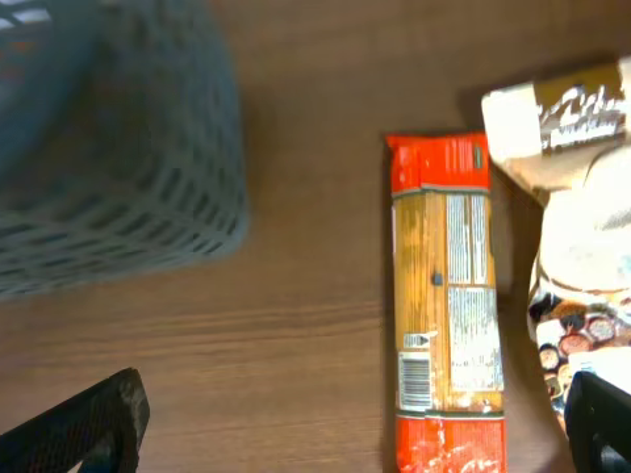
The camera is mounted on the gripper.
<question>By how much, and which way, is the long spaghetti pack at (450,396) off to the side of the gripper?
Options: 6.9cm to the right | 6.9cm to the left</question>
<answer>6.9cm to the right</answer>
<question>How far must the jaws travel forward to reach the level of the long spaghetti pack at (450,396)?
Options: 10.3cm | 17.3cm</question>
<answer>17.3cm</answer>
